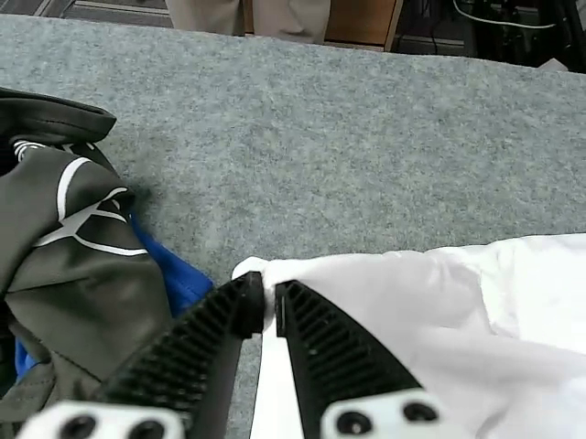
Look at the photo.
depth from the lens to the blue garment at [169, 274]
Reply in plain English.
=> I'd estimate 0.264 m.
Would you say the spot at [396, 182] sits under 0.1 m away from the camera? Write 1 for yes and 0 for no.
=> 0
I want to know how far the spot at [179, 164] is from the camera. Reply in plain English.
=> I'd estimate 0.313 m.
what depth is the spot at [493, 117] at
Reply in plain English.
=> That's 0.306 m.
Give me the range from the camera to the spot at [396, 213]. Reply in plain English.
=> The spot at [396, 213] sits about 0.278 m away.
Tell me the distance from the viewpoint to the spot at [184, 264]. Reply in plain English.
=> Close to 0.268 m.
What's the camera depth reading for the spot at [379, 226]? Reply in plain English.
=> 0.275 m from the camera.
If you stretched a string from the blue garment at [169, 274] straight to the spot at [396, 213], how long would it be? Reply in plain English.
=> Best guess: 0.153 m.
